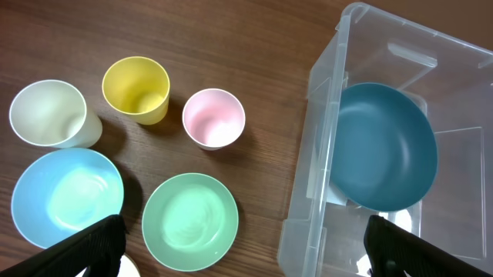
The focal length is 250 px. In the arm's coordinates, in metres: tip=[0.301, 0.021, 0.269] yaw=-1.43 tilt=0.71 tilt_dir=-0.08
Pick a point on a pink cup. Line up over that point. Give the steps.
Pink cup: pixel (212, 110)
Going straight down, the gripper lands at: (210, 206)
Error right in the picture ≈ -0.003 m
Error up in the picture ≈ 0.137 m
Picture right, in the arm's axes = (cos(yaw), sin(yaw)) = (cos(-1.43), sin(-1.43)) = (0.140, -0.990)
Picture up, in the arm's axes = (-sin(yaw), cos(yaw)) = (0.990, 0.140)
Move = error right × picture right + error up × picture up = -0.003 × (0.140, -0.990) + 0.137 × (0.990, 0.140) = (0.135, 0.022) m
Target = tip + move = (0.301, 0.021) + (0.135, 0.022) = (0.436, 0.043) m
Distance to move = √(0.135² + 0.022²) = 0.137 m
Lined up before moving (within 0.02 m)? 0.137 ≥ 0.02, so no
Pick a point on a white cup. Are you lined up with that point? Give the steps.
White cup: pixel (54, 119)
Going straight down, the gripper lands at: (210, 206)
Error right in the picture ≈ -0.210 m
Error up in the picture ≈ 0.111 m
Picture right, in the arm's axes = (cos(yaw), sin(yaw)) = (cos(-1.43), sin(-1.43)) = (0.140, -0.990)
Picture up, in the arm's axes = (-sin(yaw), cos(yaw)) = (0.990, 0.140)
Move = error right × picture right + error up × picture up = -0.210 × (0.140, -0.990) + 0.111 × (0.990, 0.140) = (0.080, 0.223) m
Target = tip + move = (0.301, 0.021) + (0.080, 0.223) = (0.381, 0.244) m
Distance to move = √(0.080² + 0.223²) = 0.237 m
Lined up (within 0.02 m)? 0.237 ≥ 0.02, so no
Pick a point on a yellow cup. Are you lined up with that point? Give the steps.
Yellow cup: pixel (135, 80)
Going straight down, the gripper lands at: (210, 206)
Error right in the picture ≈ -0.110 m
Error up in the picture ≈ 0.168 m
Picture right, in the arm's axes = (cos(yaw), sin(yaw)) = (cos(-1.43), sin(-1.43)) = (0.140, -0.990)
Picture up, in the arm's axes = (-sin(yaw), cos(yaw)) = (0.990, 0.140)
Move = error right × picture right + error up × picture up = -0.110 × (0.140, -0.990) + 0.168 × (0.990, 0.140) = (0.151, 0.132) m
Target = tip + move = (0.301, 0.021) + (0.151, 0.132) = (0.452, 0.153) m
Distance to move = √(0.151² + 0.132²) = 0.201 m
Lined up (within 0.02 m)? 0.201 ≥ 0.02, so no
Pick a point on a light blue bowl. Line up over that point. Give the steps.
Light blue bowl: pixel (67, 195)
Going straight down, the gripper lands at: (210, 206)
Error right in the picture ≈ -0.190 m
Error up in the picture ≈ 0.013 m
Picture right, in the arm's axes = (cos(yaw), sin(yaw)) = (cos(-1.43), sin(-1.43)) = (0.140, -0.990)
Picture up, in the arm's axes = (-sin(yaw), cos(yaw)) = (0.990, 0.140)
Move = error right × picture right + error up × picture up = -0.190 × (0.140, -0.990) + 0.013 × (0.990, 0.140) = (-0.014, 0.190) m
Target = tip + move = (0.301, 0.021) + (-0.014, 0.190) = (0.287, 0.211) m
Distance to move = √((-0.014)² + 0.190²) = 0.191 m
Lined up before moving (within 0.02 m)? 0.191 ≥ 0.02, so no
